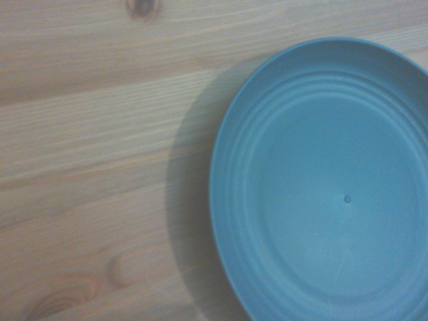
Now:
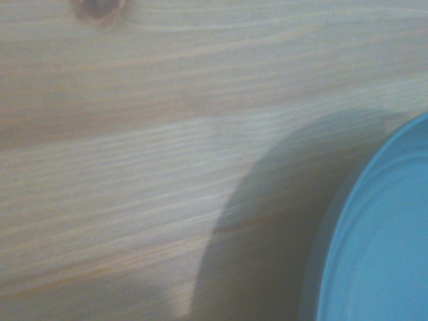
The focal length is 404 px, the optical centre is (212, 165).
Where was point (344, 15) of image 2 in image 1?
[303, 2]
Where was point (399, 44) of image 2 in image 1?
[349, 18]
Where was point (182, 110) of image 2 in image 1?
[194, 66]
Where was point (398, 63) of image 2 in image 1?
[349, 31]
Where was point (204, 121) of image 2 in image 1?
[209, 72]
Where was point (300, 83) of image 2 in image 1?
[273, 48]
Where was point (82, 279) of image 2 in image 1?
[141, 161]
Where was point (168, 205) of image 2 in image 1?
[188, 122]
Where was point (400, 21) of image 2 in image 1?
[348, 2]
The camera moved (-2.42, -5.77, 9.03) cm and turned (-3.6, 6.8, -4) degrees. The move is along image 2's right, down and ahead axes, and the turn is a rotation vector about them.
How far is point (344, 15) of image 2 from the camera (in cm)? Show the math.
Match in image 1: (303, 2)
Lens distortion: small
Without the rotation = (303, 2) rotated by (3.6, -6.8, 4) degrees = (268, -19)
Disparity in x = 268 - 344 = -76 px
Pixels from centre = 268 - 212 = 56 px
Depth = (focal length * move right - pixels from centre * move ahead) / disparity = (404 * (-2.42) - 56 * 9.03) / (-76) = (-977.68 - 505.68) / (-76) = -1483.36 / (-76) = 19.5 cm
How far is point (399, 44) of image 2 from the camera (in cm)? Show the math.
Match in image 1: (349, 18)
Lens distortion: small
Without the rotation = (349, 18) rotated by (3.6, -6.8, 4) degrees = (311, 2)
Disparity in x = 311 - 399 = -88 px
Pixels from centre = 311 - 212 = 99 px
Depth = (focal length * move right - pixels from centre * move ahead) / disparity = (404 * (-2.42) - 99 * 9.03) / (-88) = (-977.68 - 893.97) / (-88) = -1871.65 / (-88) = 21.3 cm
